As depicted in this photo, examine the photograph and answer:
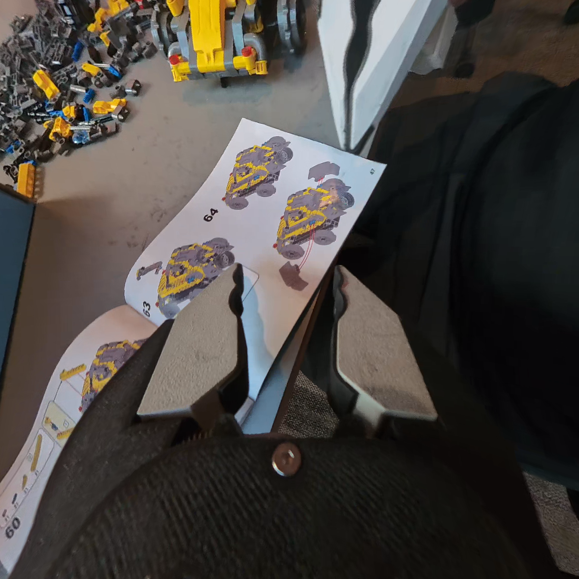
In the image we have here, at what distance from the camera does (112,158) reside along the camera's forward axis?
0.757ft

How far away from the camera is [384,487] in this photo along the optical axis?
0.151 ft

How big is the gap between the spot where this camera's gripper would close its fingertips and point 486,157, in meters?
0.225

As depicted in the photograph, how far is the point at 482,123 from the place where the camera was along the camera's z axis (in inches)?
10.15

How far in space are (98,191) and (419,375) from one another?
0.289m

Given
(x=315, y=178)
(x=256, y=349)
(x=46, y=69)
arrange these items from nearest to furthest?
(x=256, y=349) < (x=315, y=178) < (x=46, y=69)

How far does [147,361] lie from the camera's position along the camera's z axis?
7.5 centimetres

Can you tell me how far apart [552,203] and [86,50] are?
1.531ft

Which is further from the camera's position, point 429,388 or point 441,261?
point 441,261

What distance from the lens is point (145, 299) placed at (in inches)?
7.04

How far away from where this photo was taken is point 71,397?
16.1 centimetres

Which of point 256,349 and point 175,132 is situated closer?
point 256,349

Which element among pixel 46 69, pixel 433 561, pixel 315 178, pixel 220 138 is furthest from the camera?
pixel 46 69

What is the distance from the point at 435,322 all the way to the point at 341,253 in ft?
0.474

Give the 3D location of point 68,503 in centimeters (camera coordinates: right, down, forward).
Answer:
(-4.3, 4.1, 4.7)

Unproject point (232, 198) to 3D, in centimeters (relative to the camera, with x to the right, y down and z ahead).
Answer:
(-4.6, -7.2, 19.3)

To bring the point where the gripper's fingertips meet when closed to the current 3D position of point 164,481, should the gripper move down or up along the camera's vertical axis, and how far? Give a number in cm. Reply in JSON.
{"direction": "down", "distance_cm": 5.2}

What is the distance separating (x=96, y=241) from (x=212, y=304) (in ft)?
0.606

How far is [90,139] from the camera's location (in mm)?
235

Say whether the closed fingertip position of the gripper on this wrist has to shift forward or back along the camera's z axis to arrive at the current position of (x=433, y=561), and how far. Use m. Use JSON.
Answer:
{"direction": "back", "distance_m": 0.114}

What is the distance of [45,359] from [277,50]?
1.077ft

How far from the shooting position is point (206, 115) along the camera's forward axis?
21.8 cm

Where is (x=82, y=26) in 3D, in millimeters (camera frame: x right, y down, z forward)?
(-233, -296, 273)

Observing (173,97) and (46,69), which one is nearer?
(173,97)

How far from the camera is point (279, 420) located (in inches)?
6.19

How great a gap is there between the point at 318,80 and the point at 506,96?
22.5 cm

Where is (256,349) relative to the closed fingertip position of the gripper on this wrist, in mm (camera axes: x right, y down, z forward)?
(-21, 55, 8)
